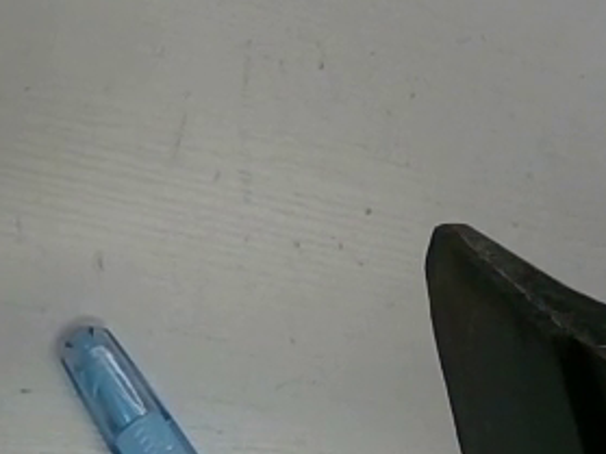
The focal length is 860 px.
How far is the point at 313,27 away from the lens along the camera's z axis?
1.132 feet

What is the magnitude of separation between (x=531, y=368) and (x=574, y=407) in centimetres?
1.2

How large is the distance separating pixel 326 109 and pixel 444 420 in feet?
0.450

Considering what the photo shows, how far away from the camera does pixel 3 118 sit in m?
0.296

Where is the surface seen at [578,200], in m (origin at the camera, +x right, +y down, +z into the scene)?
(0.123, -0.013, 0.396)

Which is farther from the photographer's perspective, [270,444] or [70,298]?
[270,444]

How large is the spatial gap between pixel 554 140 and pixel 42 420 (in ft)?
0.814

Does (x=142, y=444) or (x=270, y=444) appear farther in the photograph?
(x=270, y=444)

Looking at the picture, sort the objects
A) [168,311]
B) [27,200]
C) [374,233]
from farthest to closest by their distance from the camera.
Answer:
[374,233]
[168,311]
[27,200]

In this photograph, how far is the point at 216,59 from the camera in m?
0.328

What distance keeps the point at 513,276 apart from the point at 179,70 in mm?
229

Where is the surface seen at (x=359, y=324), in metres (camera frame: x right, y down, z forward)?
(0.022, 0.039, 0.352)

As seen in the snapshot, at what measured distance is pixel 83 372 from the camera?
29.8 cm

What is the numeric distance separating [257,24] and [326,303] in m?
0.114

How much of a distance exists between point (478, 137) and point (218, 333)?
0.142 metres

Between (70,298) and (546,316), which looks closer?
(546,316)

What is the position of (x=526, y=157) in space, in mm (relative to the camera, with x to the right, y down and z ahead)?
(98, -31, 385)

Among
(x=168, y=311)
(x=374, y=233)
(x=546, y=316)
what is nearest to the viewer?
(x=546, y=316)

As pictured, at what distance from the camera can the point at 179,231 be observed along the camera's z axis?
1.057 ft

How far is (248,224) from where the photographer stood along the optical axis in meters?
0.333

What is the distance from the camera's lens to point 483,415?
0.410 ft

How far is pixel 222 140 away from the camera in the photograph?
329 mm

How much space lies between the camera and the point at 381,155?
357mm
